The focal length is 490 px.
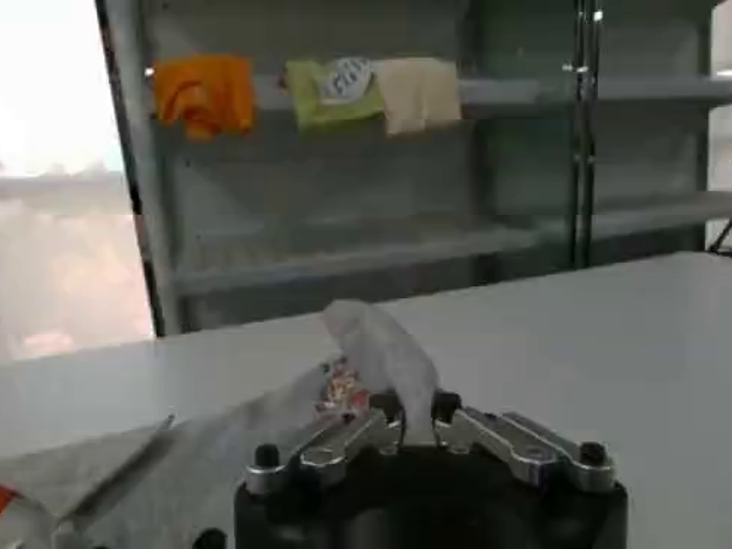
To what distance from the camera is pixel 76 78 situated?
55.36 inches

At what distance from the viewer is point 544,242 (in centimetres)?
124.4

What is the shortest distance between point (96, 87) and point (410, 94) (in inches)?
36.82

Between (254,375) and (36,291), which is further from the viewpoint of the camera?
(36,291)

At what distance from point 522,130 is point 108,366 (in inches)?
51.49

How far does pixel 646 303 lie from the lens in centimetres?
52.1

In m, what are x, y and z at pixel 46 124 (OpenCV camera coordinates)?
(-0.899, -0.422, 1.417)

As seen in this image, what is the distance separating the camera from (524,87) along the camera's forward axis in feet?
3.878

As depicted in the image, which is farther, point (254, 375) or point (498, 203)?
point (498, 203)

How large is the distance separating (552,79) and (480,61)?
0.365 meters

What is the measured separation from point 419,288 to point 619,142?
901 millimetres

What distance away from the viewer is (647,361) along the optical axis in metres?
0.390

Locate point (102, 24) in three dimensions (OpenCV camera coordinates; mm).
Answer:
(-429, -407, 817)

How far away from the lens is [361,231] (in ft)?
4.430

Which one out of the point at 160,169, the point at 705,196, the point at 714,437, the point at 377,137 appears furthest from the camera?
the point at 705,196

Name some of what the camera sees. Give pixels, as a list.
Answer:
- cloth (279, 411)

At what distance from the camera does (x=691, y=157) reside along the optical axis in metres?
1.811

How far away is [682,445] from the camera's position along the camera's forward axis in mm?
284
